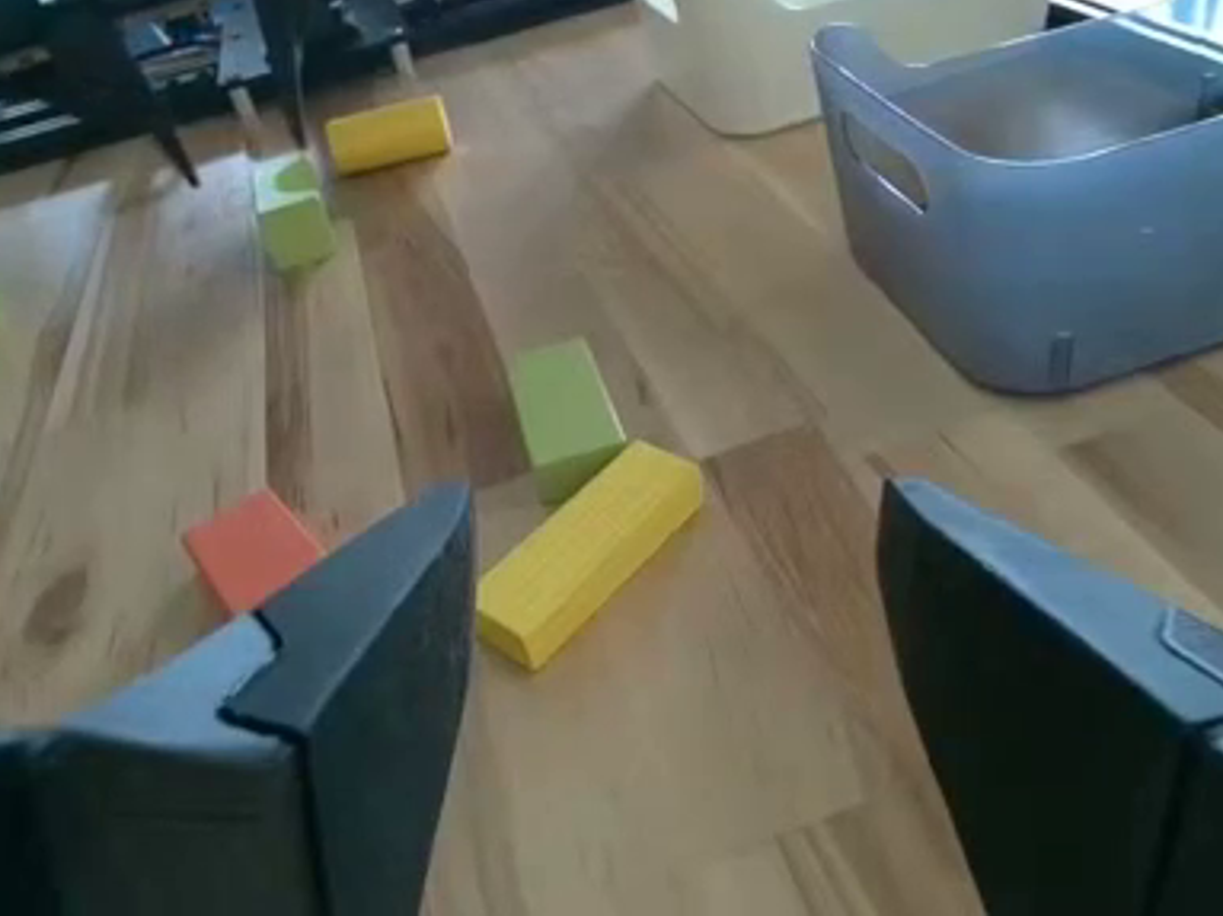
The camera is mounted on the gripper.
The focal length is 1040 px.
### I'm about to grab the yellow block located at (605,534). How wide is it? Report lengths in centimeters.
2.6 cm

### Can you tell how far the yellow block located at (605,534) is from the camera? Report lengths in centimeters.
28.0 cm

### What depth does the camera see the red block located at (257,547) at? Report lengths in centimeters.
29.8 cm

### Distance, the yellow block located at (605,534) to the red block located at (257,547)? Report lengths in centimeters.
10.2 cm

